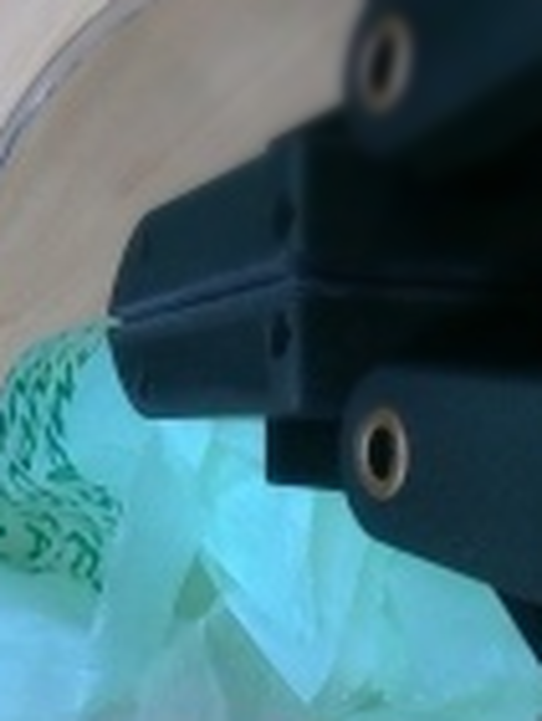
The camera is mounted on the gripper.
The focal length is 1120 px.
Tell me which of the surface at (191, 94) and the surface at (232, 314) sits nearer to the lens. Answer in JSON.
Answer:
{"value": "surface at (232, 314)"}
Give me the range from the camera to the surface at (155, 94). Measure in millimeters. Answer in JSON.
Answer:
{"value_mm": 208}
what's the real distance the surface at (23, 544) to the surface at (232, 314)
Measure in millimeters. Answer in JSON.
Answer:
{"value_mm": 86}
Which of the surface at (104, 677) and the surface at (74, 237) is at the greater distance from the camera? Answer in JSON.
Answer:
{"value": "surface at (74, 237)"}
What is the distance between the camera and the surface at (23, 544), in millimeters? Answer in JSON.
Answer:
{"value_mm": 164}
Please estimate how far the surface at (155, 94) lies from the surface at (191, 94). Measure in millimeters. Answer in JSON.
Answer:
{"value_mm": 7}
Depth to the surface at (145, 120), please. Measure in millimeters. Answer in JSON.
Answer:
{"value_mm": 214}
